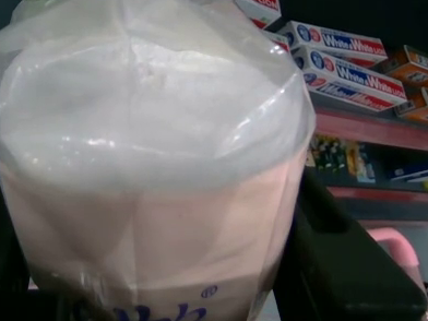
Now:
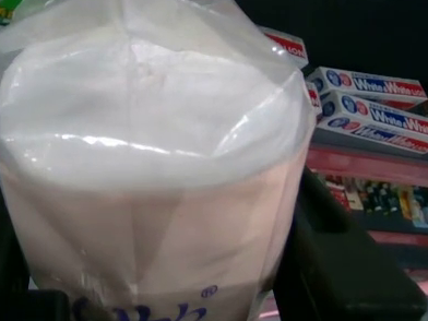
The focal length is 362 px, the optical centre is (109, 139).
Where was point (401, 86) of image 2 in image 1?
[365, 44]
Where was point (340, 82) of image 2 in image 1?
[309, 37]
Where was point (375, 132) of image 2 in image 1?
[338, 89]
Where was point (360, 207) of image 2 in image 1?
[313, 164]
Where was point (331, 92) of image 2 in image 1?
[301, 47]
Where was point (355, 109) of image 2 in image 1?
[322, 65]
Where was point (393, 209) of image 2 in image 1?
[341, 165]
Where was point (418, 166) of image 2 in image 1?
[373, 123]
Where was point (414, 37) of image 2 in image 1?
out of view
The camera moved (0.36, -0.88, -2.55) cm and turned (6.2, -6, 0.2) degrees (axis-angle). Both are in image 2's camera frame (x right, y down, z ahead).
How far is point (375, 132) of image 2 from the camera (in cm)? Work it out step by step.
In image 1: (338, 89)
Lens distortion: small
Corrected for the turn = (338, 89) rotated by (-6.2, 6, -0.2) degrees = (392, 125)
Disparity in x = 392 − 375 = 17 px
Pixels from centre = 392 − 109 = 283 px
Depth = (focal length × move right − pixels from centre × move ahead) / disparity = (362 × 0.36 − 283 × (-2.55)) / 17 = (130.32 − (-721.65)) / 17 = 851.97 / 17 = 50.1 cm
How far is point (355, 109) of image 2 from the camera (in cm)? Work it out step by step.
In image 1: (322, 65)
Lens distortion: small
Corrected for the turn = (322, 65) rotated by (-6.2, 6, -0.2) degrees = (372, 101)
Disparity in x = 372 − 355 = 17 px
Pixels from centre = 372 − 109 = 263 px
Depth = (focal length × move right − pixels from centre × move ahead) / disparity = (362 × 0.36 − 263 × (-2.55)) / 17 = (130.32 − (-670.65)) / 17 = 800.97 / 17 = 47.1 cm
